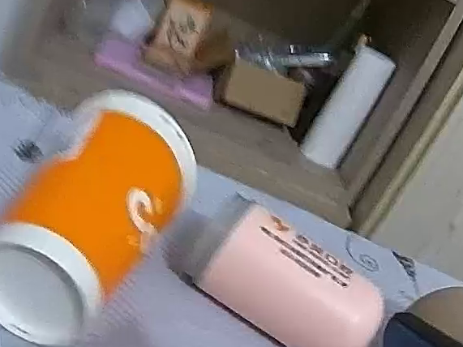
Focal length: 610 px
the pink cup near x=264, y=270 long side: 12 centimeters
viewer distance to the orange paper cup near x=93, y=207: 28 centimeters
the pink cup near x=264, y=270 camera distance: 34 centimeters
the pink cup near x=264, y=270 width: 6 centimeters
